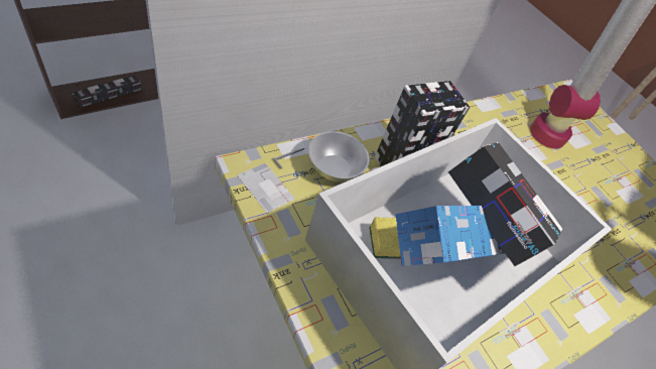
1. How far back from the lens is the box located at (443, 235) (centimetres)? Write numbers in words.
fifty-five centimetres
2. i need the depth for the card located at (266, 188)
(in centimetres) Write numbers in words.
seventy-three centimetres
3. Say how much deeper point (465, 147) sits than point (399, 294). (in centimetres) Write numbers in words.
twenty-five centimetres
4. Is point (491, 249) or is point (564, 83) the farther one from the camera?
point (564, 83)
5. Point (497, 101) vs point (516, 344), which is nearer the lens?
point (516, 344)
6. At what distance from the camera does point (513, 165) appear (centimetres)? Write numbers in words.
sixty-six centimetres
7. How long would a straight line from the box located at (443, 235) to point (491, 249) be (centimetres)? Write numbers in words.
eleven centimetres
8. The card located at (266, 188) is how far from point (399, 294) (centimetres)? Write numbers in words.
thirty centimetres
